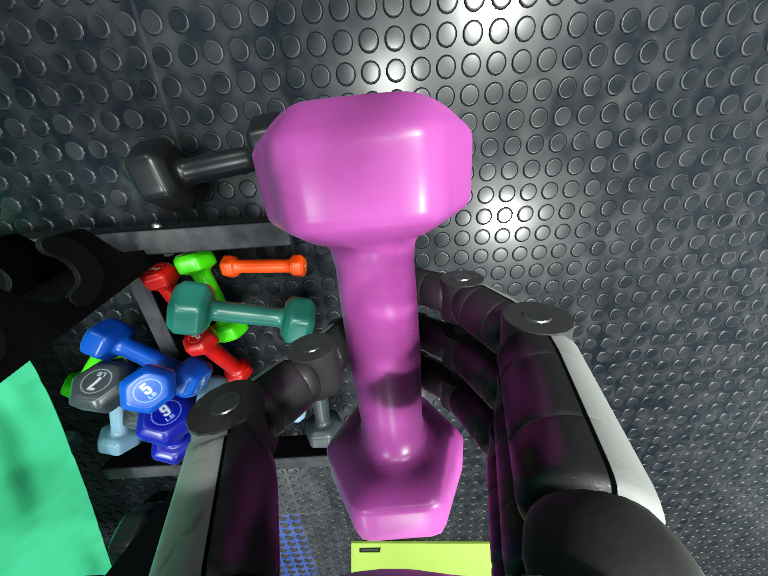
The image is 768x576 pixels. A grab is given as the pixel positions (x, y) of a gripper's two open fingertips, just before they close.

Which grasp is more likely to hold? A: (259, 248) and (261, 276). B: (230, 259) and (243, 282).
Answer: A

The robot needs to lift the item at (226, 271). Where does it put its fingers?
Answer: [[259, 245], [277, 279]]

